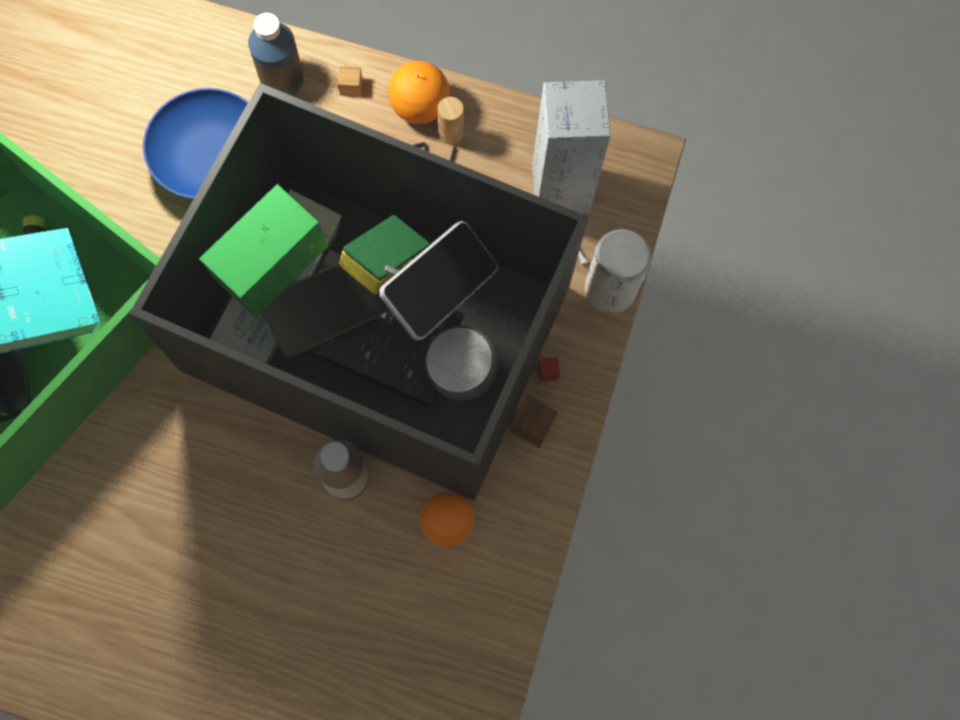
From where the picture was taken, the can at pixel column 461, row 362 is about 1.28 metres away.
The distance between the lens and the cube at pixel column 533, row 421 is 1.31 metres.
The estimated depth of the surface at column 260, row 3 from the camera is 2.43 metres.
